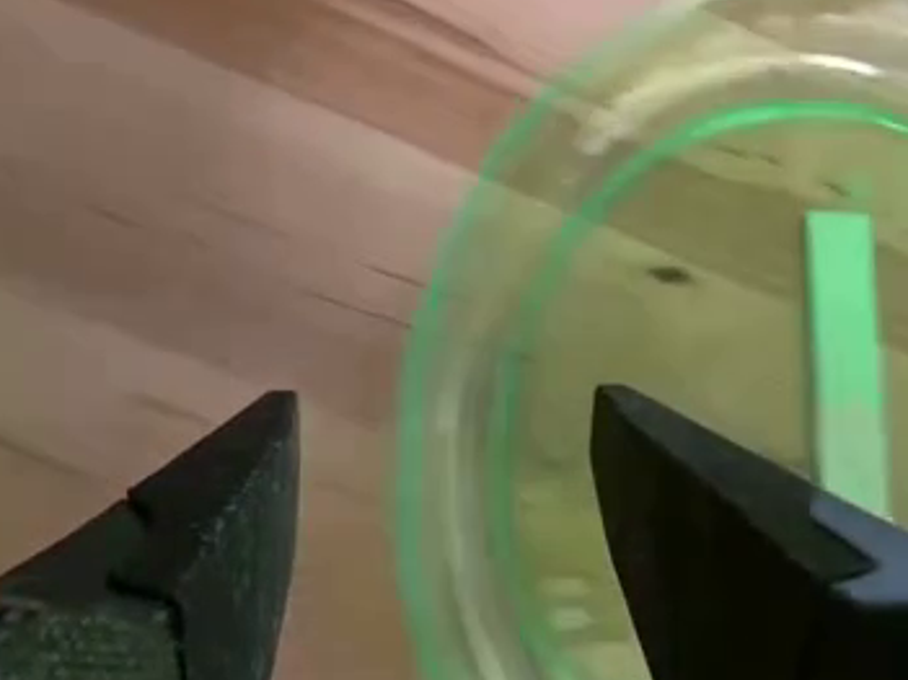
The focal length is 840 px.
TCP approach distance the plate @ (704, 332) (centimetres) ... 3.2
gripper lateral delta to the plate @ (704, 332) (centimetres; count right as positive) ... +4.5
